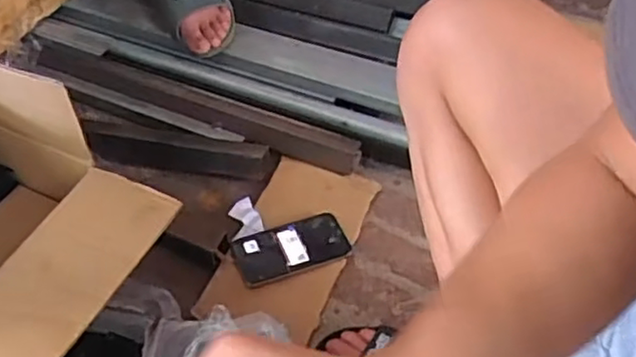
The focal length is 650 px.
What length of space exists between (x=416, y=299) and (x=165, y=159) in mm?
391

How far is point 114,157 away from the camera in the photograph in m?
0.930

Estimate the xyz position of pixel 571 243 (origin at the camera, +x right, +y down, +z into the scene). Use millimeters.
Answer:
(139, 35, 390)

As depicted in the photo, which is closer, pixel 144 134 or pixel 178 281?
pixel 178 281

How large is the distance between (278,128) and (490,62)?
0.456m

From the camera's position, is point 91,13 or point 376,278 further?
point 91,13

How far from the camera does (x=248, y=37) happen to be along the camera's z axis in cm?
100.4

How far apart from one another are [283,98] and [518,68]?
48.3 centimetres

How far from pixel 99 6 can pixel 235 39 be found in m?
0.287

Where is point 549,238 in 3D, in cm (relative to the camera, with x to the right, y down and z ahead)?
(12.9, 3.3, 39.3)

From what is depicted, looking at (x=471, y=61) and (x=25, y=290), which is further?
(x=25, y=290)

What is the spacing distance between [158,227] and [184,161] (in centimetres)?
24.0

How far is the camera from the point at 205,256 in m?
0.833

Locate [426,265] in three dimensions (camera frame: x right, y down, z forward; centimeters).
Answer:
(13.3, 10.8, 86.2)

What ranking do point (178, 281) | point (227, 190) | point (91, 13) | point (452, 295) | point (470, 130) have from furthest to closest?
point (91, 13) → point (227, 190) → point (178, 281) → point (470, 130) → point (452, 295)

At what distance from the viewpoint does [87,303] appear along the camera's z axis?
2.081 feet

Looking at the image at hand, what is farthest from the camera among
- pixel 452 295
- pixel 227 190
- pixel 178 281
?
pixel 227 190

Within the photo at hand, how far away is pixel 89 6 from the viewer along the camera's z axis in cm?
109.0

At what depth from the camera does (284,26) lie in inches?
41.83

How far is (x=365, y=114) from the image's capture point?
0.944 metres

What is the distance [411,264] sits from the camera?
2.828 feet

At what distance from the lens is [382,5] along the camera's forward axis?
3.603 ft

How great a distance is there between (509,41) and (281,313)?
422mm
